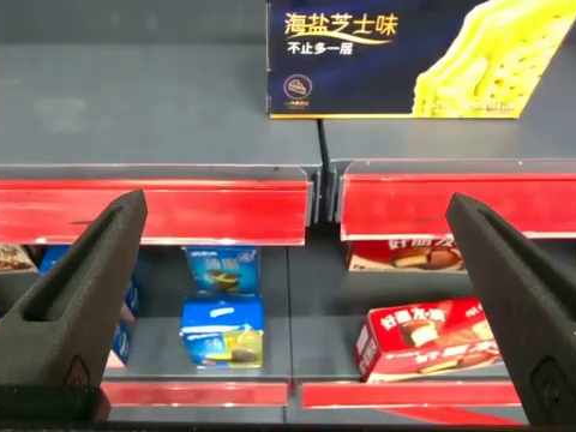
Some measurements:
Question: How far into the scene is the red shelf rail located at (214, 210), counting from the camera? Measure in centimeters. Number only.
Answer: 23.5

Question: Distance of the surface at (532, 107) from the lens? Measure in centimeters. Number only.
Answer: 26.8

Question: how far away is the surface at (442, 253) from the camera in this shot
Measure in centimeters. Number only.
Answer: 61.6

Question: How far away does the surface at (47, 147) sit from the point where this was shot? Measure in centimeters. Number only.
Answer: 23.4

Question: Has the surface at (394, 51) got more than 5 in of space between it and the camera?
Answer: Yes

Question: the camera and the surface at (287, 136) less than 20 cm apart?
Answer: No

